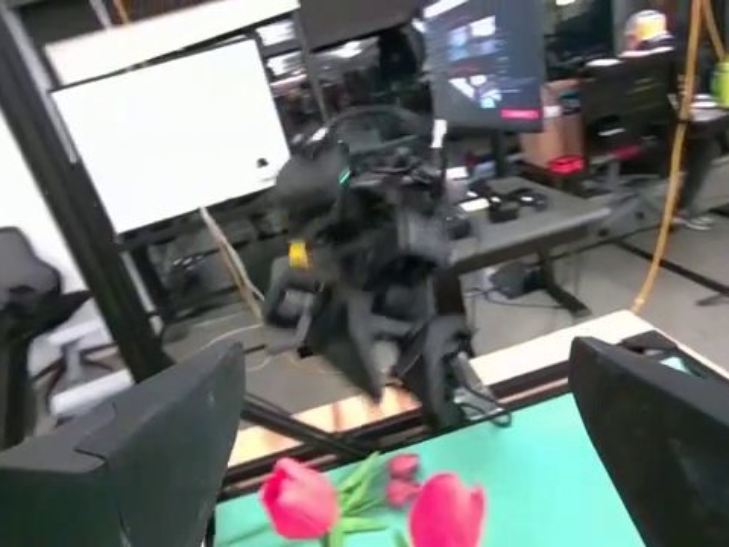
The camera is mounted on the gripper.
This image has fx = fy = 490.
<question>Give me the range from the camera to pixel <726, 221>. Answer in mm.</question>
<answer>around 3055 millimeters</answer>
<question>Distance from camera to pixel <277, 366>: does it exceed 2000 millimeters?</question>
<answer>yes</answer>
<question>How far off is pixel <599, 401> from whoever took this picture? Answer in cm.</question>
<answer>around 9.5 centimeters</answer>
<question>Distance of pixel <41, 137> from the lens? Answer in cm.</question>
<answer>around 53.0 centimeters</answer>
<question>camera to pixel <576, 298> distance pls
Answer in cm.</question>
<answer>around 264.3 centimeters</answer>
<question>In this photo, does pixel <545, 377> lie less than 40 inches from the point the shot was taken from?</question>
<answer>yes</answer>
